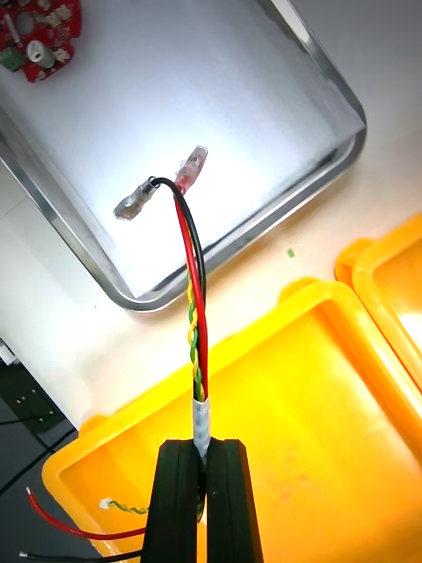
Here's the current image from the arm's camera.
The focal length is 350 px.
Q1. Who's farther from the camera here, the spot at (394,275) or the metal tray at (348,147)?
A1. My answer is the spot at (394,275).

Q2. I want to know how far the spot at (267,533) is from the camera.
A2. Around 36.0 cm.

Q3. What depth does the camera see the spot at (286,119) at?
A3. About 29.8 cm.

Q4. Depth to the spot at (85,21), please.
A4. 29.6 cm or so.

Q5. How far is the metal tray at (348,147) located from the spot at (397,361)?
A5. Just about 17.0 cm.

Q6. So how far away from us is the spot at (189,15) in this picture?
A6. Roughly 29.0 cm from the viewpoint.

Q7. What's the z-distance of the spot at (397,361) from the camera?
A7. The camera is 26.1 cm from the spot at (397,361).

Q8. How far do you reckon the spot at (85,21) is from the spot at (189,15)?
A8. ~9.0 cm

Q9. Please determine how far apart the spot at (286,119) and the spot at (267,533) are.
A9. About 41.0 cm apart.

